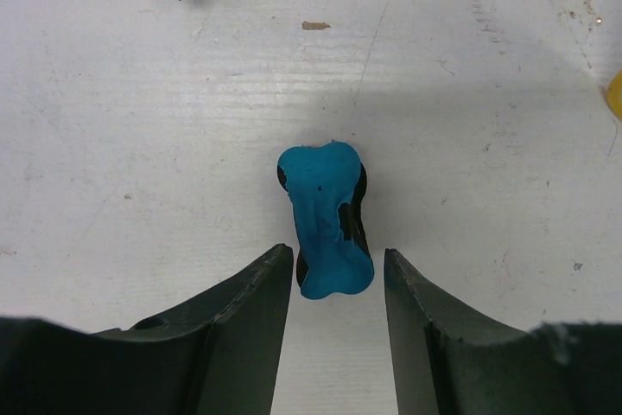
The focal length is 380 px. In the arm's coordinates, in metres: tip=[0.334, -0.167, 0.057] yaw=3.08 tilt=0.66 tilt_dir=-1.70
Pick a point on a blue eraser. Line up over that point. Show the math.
Blue eraser: at (323, 207)
Going straight down, the gripper lands at: (335, 238)
Offset right in the image ≈ -0.006 m
Offset up in the image ≈ 0.015 m
Image right, in the arm's axes = (cos(yaw), sin(yaw)) = (cos(3.08), sin(3.08)) = (-0.998, 0.062)
Image up, in the arm's axes = (-sin(yaw), cos(yaw)) = (-0.062, -0.998)
Move = offset right * image right + offset up * image up = -0.006 * (-0.998, 0.062) + 0.015 * (-0.062, -0.998) = (0.005, -0.015) m
Target = tip + move = (0.334, -0.167) + (0.005, -0.015) = (0.339, -0.182) m
Length of the move = sqrt(0.005^2 + (-0.015)^2) = 0.016 m
Already lined up (within 0.02 m)? 0.016 < 0.02, so yes
